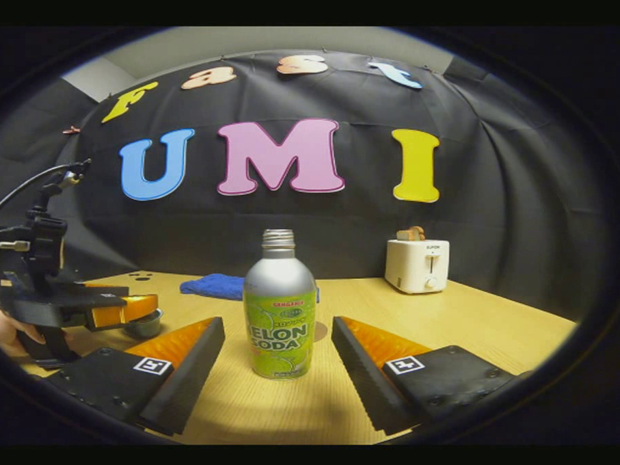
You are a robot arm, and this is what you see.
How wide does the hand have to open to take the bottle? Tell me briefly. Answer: In reality, the bottle is 0.066 m wide.
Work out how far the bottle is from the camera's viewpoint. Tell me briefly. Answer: From where the picture was taken, the bottle is about 0.181 m away.
